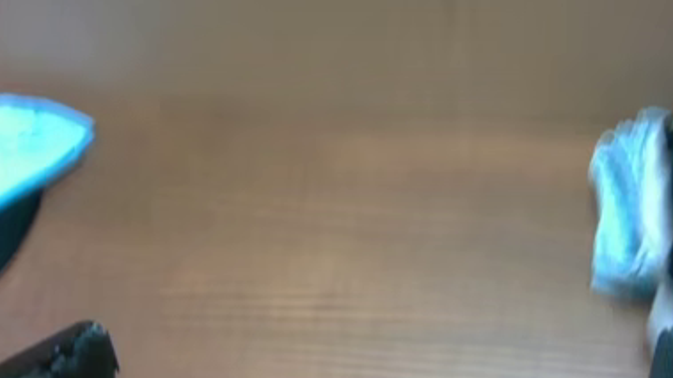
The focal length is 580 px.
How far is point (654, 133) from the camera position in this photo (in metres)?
0.494

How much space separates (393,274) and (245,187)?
216 millimetres

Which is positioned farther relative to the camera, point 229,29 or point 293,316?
point 229,29

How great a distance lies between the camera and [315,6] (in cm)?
59.8

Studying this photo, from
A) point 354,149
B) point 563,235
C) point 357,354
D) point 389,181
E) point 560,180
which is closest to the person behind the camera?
point 357,354

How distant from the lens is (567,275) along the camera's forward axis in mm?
513

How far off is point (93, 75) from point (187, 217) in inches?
11.78

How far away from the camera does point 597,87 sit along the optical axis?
0.577 m

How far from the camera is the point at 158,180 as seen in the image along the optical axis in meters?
0.714

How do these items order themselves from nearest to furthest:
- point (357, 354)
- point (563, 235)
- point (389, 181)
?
1. point (357, 354)
2. point (563, 235)
3. point (389, 181)

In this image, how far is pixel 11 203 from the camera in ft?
2.369

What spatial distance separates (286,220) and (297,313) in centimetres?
11.5

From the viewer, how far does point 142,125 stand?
79.8 cm

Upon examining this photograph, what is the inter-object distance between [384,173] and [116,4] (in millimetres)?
374

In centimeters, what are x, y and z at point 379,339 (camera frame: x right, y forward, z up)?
(3.8, 51.3, -13.1)

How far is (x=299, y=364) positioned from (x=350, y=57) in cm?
32.9

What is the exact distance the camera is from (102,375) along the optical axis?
0.098 m

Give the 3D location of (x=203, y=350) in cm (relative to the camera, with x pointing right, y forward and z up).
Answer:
(-11.9, 54.4, -14.5)

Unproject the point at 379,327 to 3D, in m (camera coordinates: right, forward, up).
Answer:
(0.039, 0.521, -0.122)

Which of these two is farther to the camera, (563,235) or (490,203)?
(490,203)

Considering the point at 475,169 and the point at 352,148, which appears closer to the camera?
the point at 475,169

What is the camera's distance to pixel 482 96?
2.077 feet

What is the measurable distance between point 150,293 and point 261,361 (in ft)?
0.495
